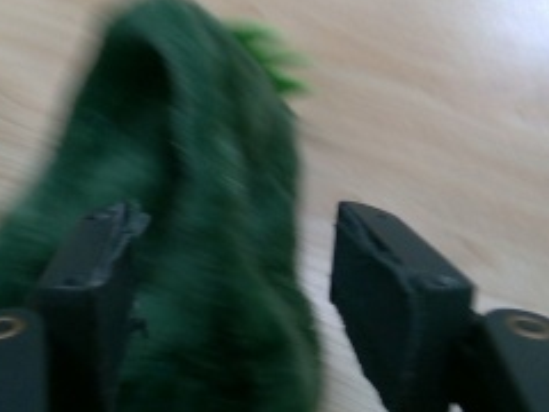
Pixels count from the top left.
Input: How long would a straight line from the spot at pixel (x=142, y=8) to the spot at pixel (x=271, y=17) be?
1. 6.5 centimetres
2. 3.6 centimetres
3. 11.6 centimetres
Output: 3
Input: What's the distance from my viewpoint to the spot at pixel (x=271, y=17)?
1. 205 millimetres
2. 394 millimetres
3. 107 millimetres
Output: 1
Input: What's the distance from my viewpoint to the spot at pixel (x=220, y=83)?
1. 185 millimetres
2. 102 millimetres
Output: 2
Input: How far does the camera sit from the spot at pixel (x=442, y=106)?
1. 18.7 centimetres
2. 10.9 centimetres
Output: 1
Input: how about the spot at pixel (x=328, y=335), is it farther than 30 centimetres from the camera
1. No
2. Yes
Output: 1
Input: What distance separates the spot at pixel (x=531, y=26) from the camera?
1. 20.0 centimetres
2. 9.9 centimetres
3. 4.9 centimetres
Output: 1
